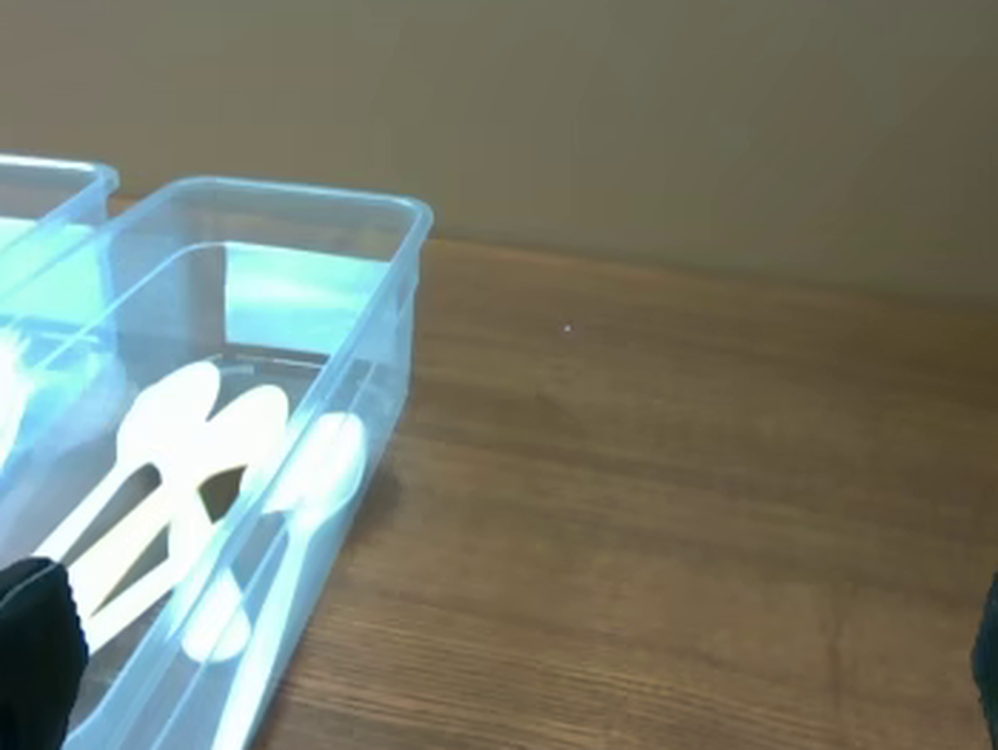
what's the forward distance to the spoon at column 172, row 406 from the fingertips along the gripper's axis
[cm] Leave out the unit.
27.5

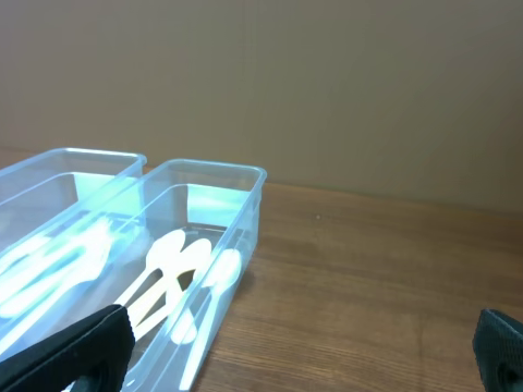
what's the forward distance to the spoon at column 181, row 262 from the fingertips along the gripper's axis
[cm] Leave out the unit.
24.5

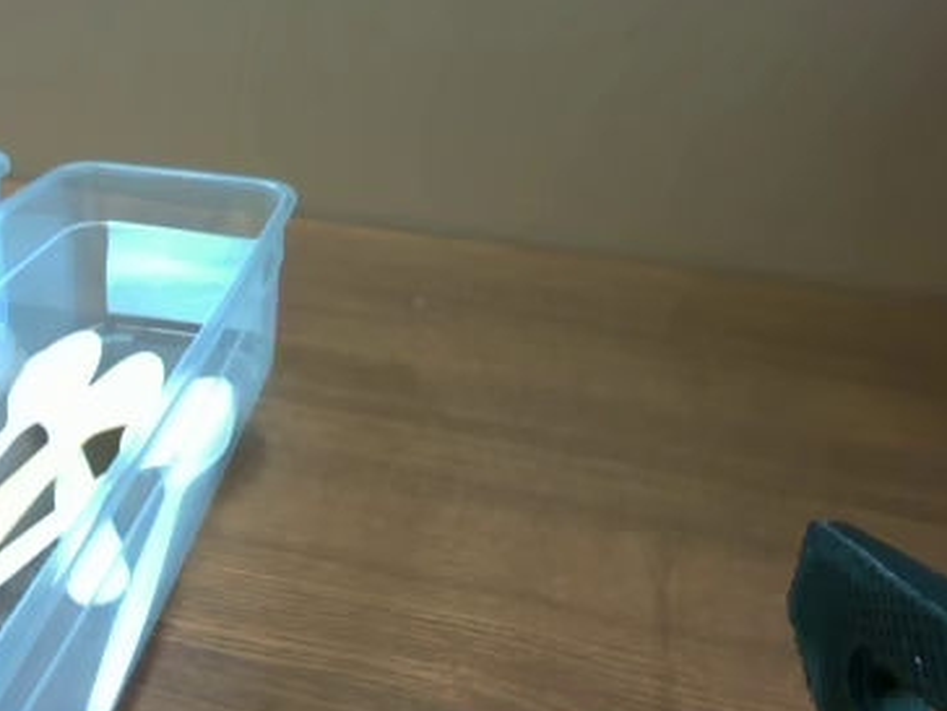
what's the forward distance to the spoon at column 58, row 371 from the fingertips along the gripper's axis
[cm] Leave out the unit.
27.7

